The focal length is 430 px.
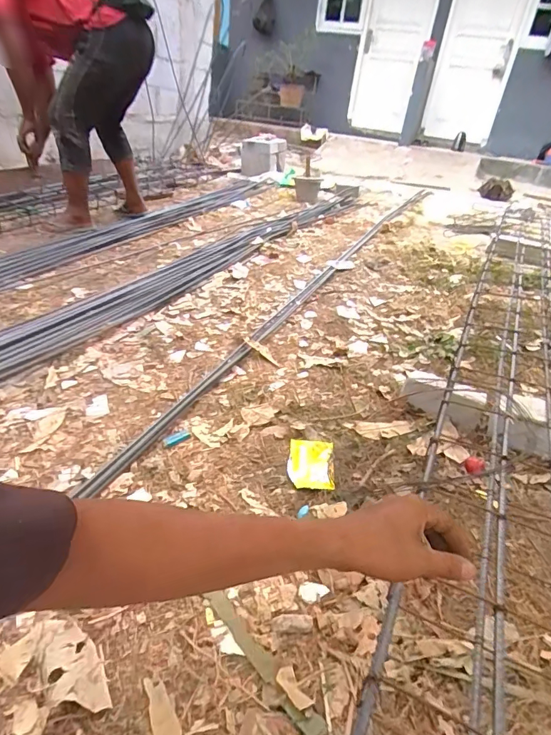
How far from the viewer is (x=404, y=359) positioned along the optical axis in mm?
1343

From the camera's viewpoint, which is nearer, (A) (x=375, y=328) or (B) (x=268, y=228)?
(A) (x=375, y=328)

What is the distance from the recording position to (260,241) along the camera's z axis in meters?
2.122

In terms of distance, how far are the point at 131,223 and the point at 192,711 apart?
6.339ft

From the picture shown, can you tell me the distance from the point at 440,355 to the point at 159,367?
2.813 feet

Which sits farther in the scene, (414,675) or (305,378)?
(305,378)

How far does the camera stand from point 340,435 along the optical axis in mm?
1014

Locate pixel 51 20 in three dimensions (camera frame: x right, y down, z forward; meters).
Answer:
(-0.725, -1.124, 1.378)

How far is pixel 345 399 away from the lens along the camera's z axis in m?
1.140

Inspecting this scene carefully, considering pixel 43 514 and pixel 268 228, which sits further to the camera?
pixel 268 228

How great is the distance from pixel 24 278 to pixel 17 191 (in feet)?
2.109

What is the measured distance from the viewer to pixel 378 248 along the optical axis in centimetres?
217.6

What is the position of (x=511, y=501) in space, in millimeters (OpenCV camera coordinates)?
(478, 272, 861)

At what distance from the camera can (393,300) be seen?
172.8 centimetres

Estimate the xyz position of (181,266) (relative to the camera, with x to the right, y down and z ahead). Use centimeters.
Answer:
(-38.0, -41.1, 172.8)

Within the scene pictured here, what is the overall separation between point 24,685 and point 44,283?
4.091 ft

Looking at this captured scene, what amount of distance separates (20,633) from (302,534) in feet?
1.606

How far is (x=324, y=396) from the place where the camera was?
1.145 m

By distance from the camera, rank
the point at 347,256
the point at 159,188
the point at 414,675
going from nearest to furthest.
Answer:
the point at 414,675 → the point at 347,256 → the point at 159,188

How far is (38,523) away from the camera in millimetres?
286

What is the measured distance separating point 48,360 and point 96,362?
118 mm

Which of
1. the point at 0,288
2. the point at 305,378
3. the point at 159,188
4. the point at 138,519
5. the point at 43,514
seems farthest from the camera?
the point at 159,188

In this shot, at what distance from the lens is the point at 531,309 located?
1595 millimetres
